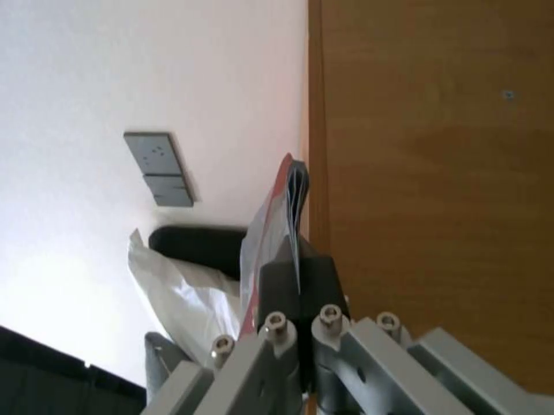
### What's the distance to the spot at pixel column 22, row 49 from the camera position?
Seen from the camera, the spot at pixel column 22, row 49 lies at a depth of 0.413 meters.

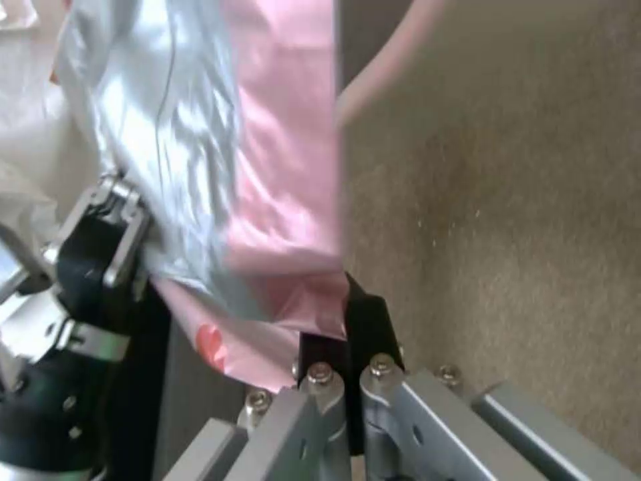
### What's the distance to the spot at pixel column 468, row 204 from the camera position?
Seen from the camera, the spot at pixel column 468, row 204 lies at a depth of 0.472 meters.

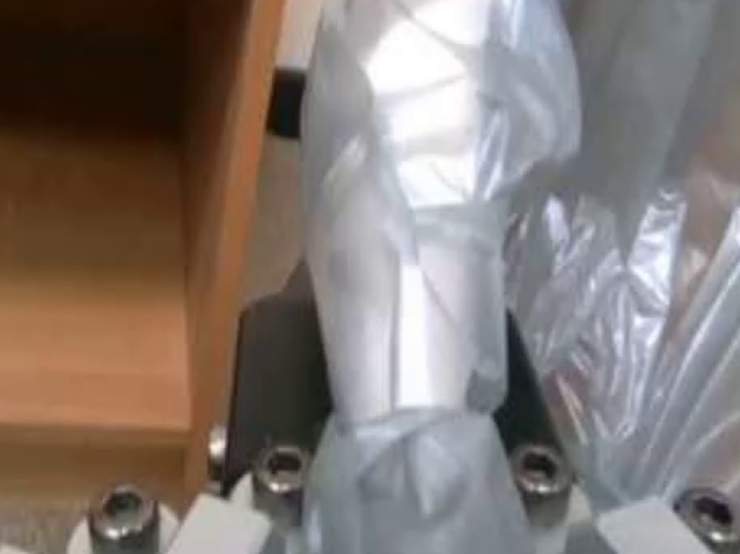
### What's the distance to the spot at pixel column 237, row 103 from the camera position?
Seen from the camera, the spot at pixel column 237, row 103 lies at a depth of 0.320 meters.

